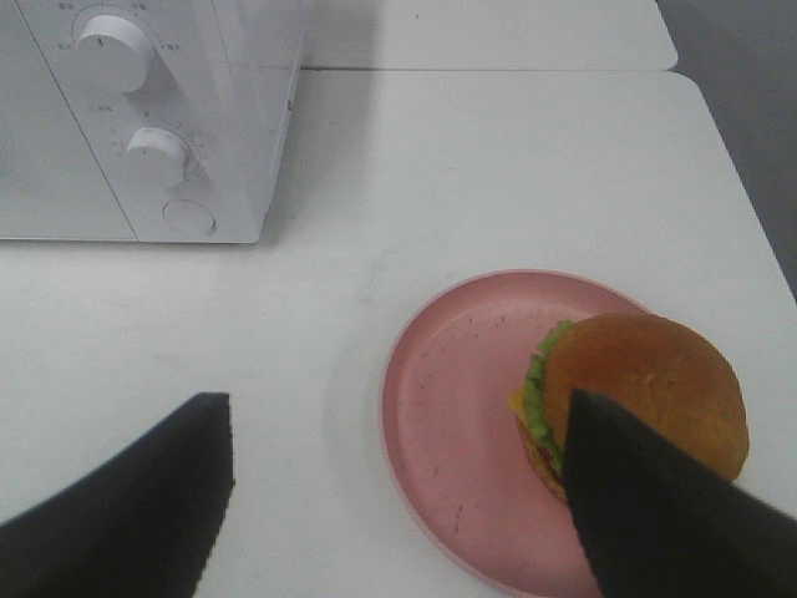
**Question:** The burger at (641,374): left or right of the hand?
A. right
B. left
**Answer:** A. right

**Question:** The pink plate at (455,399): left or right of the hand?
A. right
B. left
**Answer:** A. right

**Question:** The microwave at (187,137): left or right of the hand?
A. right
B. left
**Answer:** B. left

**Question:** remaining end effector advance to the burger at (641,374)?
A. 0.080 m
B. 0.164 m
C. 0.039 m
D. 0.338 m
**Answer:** B. 0.164 m

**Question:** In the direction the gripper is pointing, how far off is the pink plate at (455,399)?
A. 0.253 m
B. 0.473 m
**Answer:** A. 0.253 m

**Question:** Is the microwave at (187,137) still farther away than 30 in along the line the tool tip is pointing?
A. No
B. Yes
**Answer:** A. No

